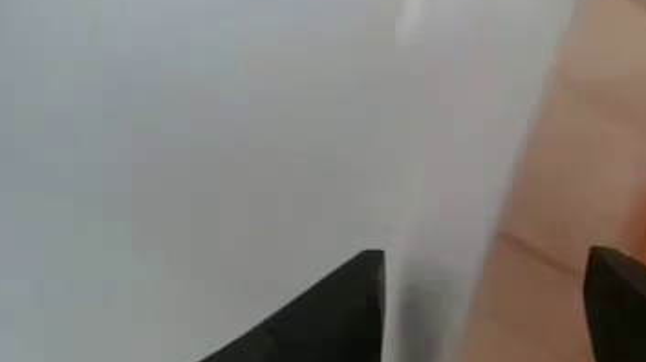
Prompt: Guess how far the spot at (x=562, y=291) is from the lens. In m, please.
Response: 0.143 metres.

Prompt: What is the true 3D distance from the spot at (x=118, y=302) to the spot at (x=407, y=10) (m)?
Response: 0.094 metres.

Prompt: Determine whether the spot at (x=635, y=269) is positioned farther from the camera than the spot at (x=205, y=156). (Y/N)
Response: N.

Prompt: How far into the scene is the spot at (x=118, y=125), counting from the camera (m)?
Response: 0.138 metres.

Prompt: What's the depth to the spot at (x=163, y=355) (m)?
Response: 0.151 metres.

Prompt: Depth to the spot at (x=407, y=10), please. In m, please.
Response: 0.128 metres.

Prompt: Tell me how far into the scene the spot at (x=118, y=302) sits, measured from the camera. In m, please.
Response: 0.148 metres.

